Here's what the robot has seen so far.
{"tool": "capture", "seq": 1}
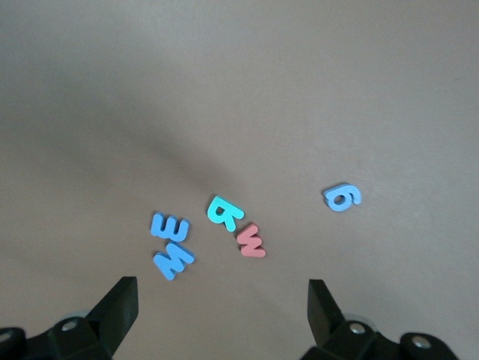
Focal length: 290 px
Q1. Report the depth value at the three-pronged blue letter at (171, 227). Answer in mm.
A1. 298 mm

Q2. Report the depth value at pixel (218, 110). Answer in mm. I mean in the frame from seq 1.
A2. 278 mm

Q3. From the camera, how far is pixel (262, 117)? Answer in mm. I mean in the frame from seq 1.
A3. 279 mm

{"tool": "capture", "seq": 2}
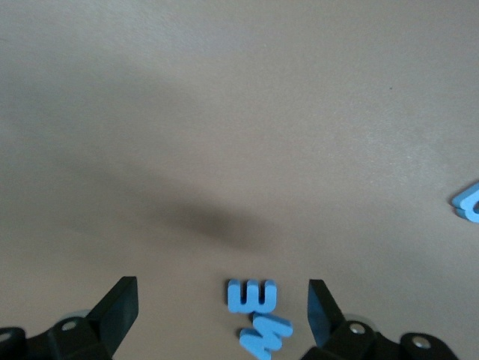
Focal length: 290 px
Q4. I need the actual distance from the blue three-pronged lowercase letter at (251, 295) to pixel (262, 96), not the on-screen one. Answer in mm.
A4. 145 mm

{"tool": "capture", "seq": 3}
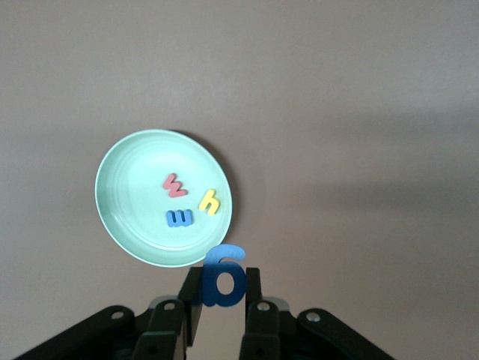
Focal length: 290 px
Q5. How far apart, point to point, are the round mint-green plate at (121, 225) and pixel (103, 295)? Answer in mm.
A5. 149 mm

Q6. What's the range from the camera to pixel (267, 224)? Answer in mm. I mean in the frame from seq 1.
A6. 302 mm

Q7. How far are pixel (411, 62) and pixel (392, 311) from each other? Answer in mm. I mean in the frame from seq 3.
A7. 340 mm

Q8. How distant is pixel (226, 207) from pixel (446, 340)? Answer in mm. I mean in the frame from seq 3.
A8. 375 mm

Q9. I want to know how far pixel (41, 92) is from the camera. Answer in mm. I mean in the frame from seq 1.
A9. 278 mm

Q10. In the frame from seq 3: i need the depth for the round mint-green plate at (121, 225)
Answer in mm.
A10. 435 mm

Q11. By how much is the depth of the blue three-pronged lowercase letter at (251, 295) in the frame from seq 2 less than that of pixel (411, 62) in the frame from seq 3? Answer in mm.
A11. 119 mm

